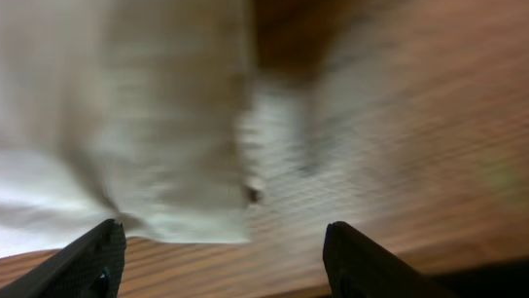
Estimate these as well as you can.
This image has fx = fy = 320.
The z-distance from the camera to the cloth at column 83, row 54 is 82 mm.
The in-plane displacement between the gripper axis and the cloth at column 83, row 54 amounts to 36 mm left and 53 mm up.
